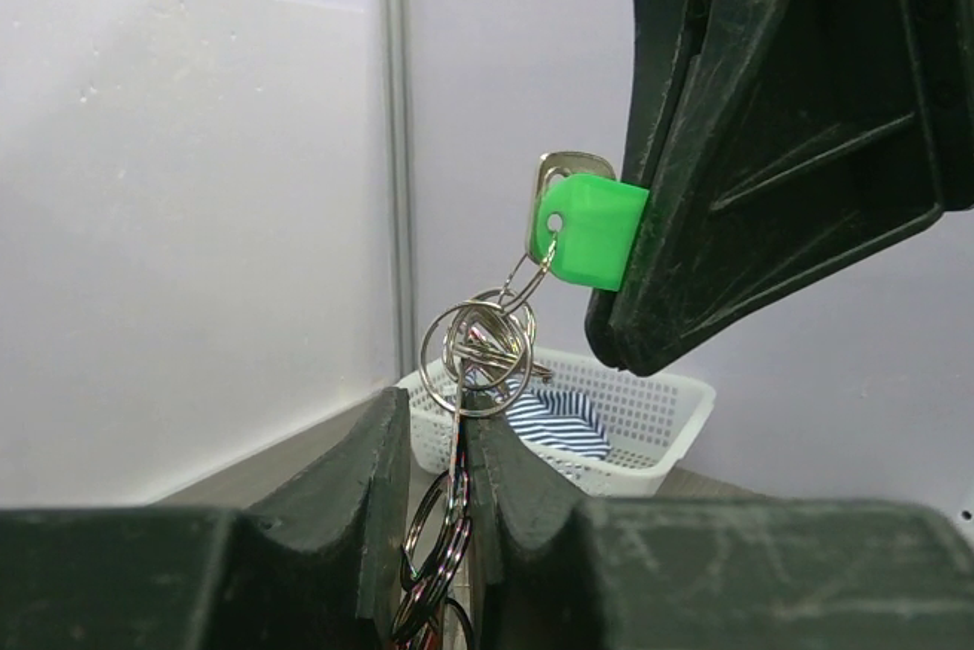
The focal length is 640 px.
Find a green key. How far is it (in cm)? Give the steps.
Pixel: (591, 201)
Edge pixels: (566, 282), (600, 175)
Span in pixels = sqrt((600 - 566)^2 + (282 - 175)^2) = 112 px
Real span ≈ 2.2 cm
Distance from the camera = focal length * real span / span in pixels = 640 * 2.2 / 112 = 12.6 cm
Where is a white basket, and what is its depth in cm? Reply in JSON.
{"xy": [656, 408], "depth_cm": 82.7}
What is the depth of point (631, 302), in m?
0.13
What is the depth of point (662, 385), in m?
0.82
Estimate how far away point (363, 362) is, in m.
1.04
